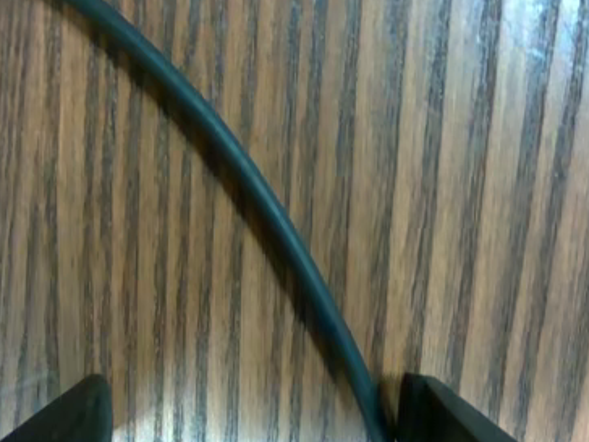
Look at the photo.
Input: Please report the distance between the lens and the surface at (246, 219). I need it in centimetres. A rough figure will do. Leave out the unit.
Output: 9
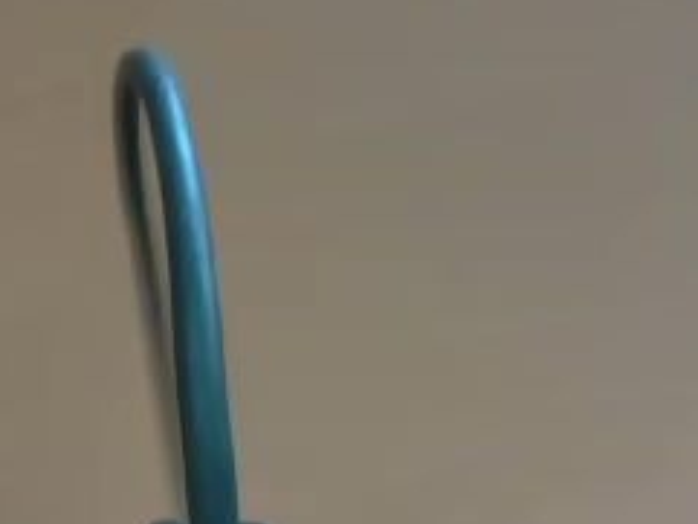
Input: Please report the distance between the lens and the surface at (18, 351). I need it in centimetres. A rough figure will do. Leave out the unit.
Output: 56
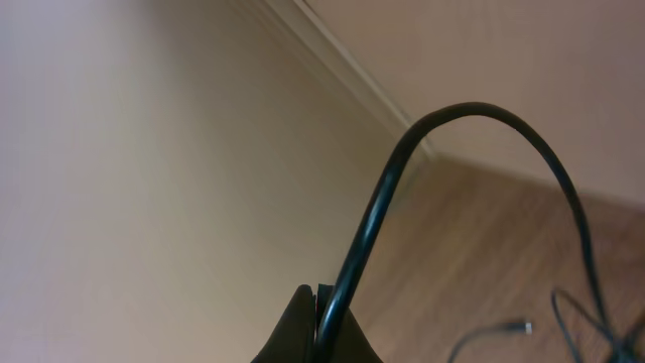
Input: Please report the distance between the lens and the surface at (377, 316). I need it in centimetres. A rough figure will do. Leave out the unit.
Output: 54
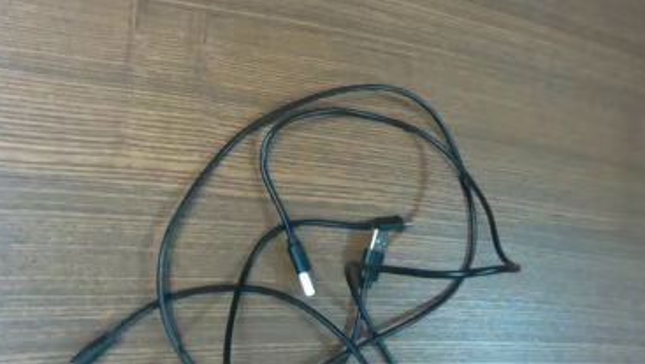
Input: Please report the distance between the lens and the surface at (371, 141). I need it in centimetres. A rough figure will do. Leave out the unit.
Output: 35
